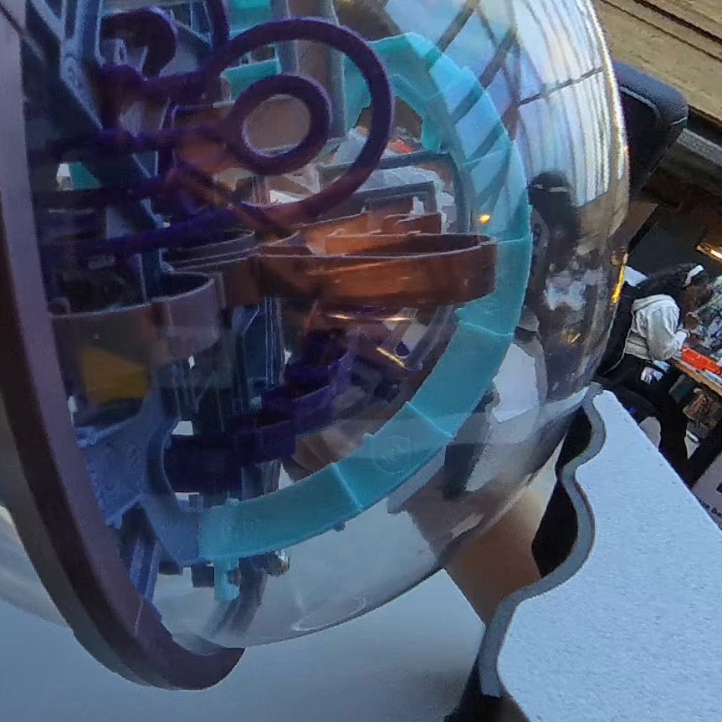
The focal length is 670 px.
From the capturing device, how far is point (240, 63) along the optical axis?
8.6 centimetres

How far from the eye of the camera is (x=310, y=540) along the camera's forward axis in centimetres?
9.5

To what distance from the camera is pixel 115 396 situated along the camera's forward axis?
77 millimetres

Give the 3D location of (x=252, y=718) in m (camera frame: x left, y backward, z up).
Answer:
(0.054, -0.306, -0.172)

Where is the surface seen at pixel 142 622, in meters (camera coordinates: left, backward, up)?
(0.028, -0.079, -0.033)

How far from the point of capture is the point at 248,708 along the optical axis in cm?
30.9

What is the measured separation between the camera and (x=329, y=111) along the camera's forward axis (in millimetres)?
89

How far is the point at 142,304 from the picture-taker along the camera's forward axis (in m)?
0.076

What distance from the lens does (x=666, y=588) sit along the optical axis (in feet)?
0.288

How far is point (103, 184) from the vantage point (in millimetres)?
77

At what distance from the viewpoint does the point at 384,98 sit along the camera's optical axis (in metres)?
0.092
